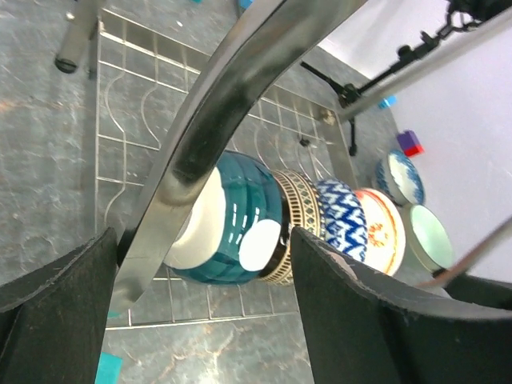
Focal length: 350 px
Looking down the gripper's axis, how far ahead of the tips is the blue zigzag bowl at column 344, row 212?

10.8 cm

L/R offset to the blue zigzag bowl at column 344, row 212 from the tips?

12.8 cm to the right

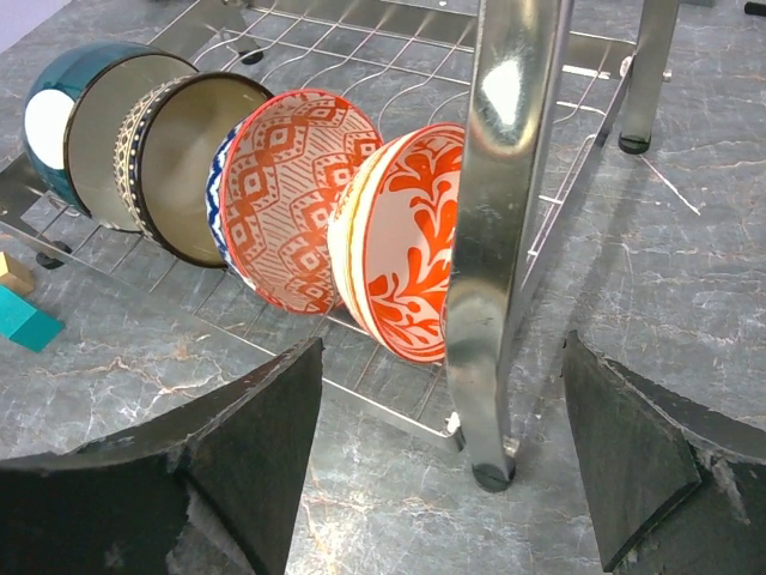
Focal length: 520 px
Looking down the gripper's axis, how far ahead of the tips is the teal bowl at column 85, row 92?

17.0 cm

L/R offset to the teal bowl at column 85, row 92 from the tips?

19.0 cm to the left

